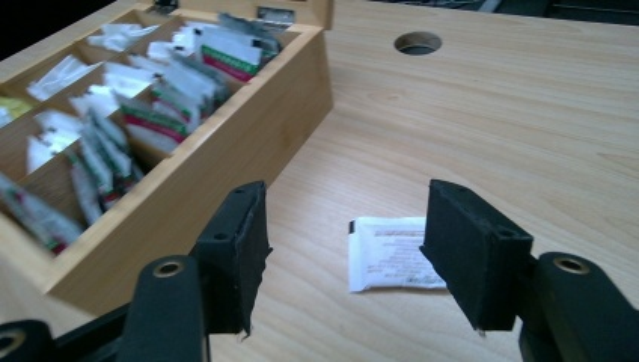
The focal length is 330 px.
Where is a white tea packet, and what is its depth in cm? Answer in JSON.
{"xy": [392, 251], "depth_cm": 20.4}
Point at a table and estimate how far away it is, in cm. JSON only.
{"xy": [529, 113], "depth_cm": 26.9}
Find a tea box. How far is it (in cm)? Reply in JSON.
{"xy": [249, 127], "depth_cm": 21.3}
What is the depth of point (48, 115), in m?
0.230
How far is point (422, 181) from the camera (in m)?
0.238
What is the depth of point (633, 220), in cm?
20.2
